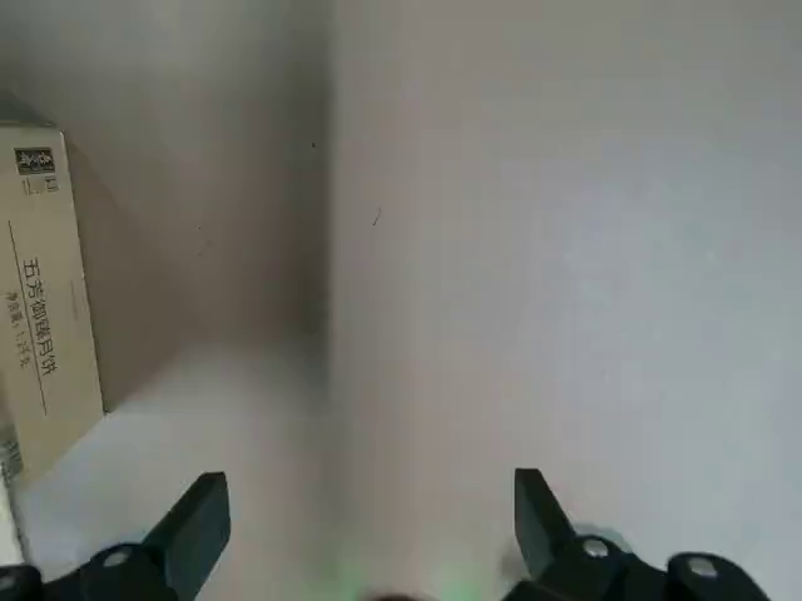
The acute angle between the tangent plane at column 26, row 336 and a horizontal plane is 90 degrees.
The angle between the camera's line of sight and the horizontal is 71 degrees.
